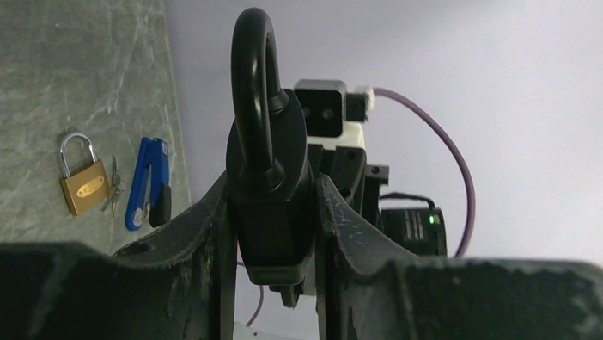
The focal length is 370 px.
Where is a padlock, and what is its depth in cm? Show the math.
Location: (87, 186)
Endpoints: (69, 132), (92, 207)
Apparent size = √((92 - 69)² + (207 - 132)²) = 78 px
Actual size ≈ 10.1 cm
Depth = focal length × actual size / apparent size = 370 × 10.1 / 78 = 47.9 cm
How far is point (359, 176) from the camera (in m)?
0.250
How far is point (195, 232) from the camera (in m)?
0.086
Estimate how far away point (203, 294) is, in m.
0.085
